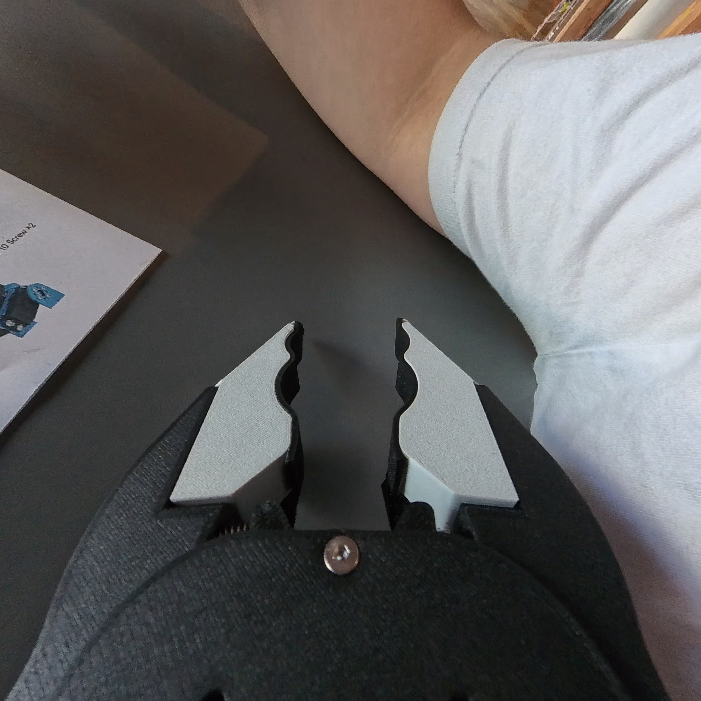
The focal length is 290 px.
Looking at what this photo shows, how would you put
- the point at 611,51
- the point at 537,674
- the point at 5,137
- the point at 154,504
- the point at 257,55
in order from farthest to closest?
the point at 257,55, the point at 5,137, the point at 611,51, the point at 154,504, the point at 537,674

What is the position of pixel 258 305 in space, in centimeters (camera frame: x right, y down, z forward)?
(-4.9, -2.4, 15.7)

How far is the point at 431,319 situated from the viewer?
19.8 centimetres

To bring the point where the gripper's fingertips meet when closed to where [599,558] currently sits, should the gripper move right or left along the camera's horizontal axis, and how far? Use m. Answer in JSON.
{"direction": "right", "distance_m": 0.046}

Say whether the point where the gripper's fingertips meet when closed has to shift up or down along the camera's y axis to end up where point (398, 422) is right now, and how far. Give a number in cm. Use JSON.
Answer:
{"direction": "down", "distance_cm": 3.4}

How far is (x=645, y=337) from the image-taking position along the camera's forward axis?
0.391 ft

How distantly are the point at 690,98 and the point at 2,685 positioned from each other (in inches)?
10.77

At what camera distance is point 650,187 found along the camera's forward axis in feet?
0.336

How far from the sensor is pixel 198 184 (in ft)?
0.552

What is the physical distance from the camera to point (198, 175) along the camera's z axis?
0.170 metres

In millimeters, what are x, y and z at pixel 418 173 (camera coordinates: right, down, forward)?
(43, -111, 184)

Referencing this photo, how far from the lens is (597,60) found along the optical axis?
0.361ft

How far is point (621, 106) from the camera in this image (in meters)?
0.103

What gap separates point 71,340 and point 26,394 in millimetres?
24

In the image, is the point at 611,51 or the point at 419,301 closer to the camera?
the point at 611,51

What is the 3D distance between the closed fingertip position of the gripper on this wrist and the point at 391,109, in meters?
0.137

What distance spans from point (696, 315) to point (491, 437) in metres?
0.100

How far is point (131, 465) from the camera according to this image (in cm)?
11.7

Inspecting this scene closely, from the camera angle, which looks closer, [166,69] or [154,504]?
[154,504]

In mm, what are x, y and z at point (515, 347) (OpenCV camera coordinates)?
(123, -3, 219)

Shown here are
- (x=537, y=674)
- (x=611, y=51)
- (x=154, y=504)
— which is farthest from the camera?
(x=611, y=51)

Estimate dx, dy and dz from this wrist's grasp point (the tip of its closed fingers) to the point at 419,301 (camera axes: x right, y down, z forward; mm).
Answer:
(47, -19, 47)

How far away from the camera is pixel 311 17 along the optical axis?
16.7 cm

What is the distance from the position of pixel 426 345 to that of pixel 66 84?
23.6cm

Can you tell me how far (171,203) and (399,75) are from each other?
0.147m

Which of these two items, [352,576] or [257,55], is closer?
[352,576]
